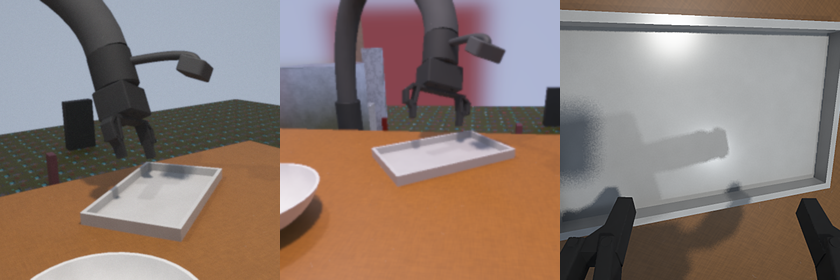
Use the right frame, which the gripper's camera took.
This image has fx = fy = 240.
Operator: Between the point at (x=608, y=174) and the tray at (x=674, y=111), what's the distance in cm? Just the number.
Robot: 6.3
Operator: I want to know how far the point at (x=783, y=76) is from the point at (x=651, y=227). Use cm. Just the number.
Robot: 15.7
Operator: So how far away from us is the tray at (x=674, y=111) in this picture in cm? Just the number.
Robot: 16.9
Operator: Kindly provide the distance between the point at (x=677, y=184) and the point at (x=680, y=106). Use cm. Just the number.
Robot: 5.9
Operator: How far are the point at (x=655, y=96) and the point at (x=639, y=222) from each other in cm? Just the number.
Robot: 8.8
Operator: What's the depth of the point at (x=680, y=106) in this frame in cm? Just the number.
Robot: 17.0
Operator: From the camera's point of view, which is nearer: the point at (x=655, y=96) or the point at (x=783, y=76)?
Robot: point at (x=655, y=96)
